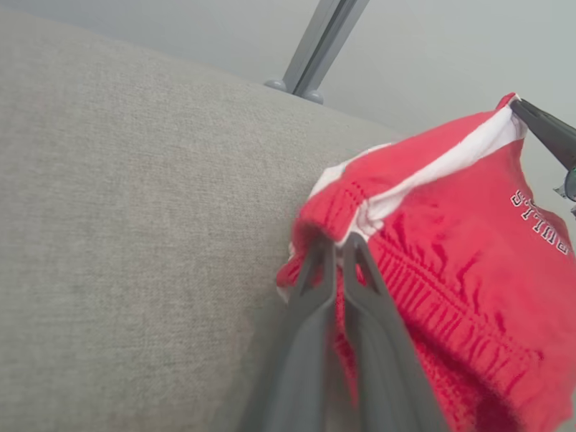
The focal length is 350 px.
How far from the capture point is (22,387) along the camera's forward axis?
0.324ft

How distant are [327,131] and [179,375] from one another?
0.211 m

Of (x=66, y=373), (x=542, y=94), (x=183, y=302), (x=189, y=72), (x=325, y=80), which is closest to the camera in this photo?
(x=66, y=373)

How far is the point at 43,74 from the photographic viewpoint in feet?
0.595

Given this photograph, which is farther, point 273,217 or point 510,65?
point 510,65

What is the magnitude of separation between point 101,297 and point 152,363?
27 millimetres

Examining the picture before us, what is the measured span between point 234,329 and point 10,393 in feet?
0.204

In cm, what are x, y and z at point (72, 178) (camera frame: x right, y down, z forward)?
(-8.1, -1.5, 14.7)

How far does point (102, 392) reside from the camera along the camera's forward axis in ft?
0.344

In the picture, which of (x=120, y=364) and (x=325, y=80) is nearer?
(x=120, y=364)

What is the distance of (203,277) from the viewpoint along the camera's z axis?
5.54 inches

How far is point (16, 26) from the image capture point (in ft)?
0.655

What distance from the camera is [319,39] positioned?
55.3 centimetres

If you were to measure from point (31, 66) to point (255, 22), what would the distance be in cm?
39.8

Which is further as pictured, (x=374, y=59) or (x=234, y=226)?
(x=374, y=59)

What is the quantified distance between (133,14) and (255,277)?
47.1 centimetres

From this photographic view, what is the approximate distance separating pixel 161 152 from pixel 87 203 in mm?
47

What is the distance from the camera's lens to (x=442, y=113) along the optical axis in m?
0.707

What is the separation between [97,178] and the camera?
15.2cm

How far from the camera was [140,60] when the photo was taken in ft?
0.750

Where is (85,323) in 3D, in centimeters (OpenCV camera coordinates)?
(-6.0, 3.2, 11.5)

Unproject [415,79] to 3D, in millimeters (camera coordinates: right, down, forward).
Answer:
(241, -259, 634)

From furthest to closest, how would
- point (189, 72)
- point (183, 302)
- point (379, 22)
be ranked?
point (379, 22), point (189, 72), point (183, 302)
